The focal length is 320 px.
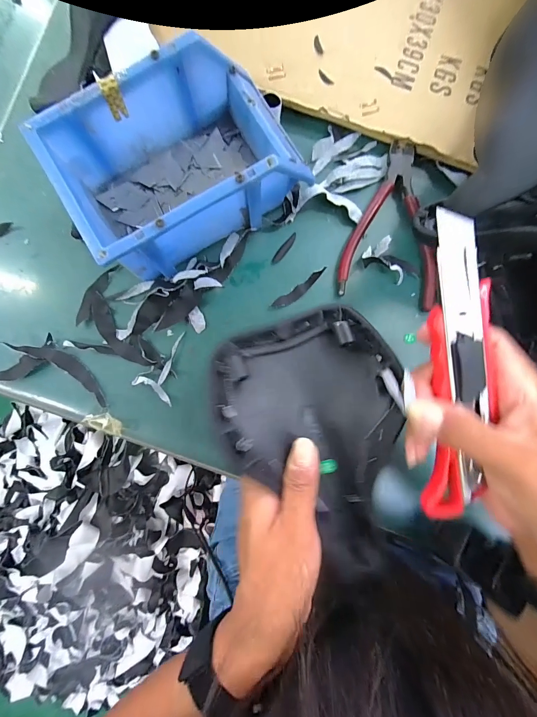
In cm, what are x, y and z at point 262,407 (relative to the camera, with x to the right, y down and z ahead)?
(-0.4, 3.4, 22.6)

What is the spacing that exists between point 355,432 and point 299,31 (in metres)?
0.359

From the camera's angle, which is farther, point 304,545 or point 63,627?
point 63,627

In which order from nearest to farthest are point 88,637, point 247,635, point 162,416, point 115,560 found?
point 247,635 < point 162,416 < point 115,560 < point 88,637

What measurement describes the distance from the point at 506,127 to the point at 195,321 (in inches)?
10.18

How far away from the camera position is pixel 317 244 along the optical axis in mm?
292

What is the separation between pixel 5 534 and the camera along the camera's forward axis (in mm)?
883

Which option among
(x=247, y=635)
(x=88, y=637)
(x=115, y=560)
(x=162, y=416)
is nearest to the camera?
(x=247, y=635)

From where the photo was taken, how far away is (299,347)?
0.237m

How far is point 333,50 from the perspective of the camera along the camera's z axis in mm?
291

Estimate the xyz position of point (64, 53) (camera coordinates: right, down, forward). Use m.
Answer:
(-0.195, -0.291, 0.306)

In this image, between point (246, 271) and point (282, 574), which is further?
point (246, 271)

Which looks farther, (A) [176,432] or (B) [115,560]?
(B) [115,560]

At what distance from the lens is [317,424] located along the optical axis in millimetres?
229

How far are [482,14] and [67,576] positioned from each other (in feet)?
3.893

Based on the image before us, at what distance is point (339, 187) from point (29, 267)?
295 millimetres

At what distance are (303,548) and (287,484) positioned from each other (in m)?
0.037

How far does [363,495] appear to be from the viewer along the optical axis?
0.231 meters

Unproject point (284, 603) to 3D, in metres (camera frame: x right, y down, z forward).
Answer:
(0.009, 0.138, 0.181)

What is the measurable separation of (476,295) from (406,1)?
0.323 meters

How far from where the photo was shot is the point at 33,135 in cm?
22.1

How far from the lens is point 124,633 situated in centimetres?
87.9

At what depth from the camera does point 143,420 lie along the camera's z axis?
279 millimetres
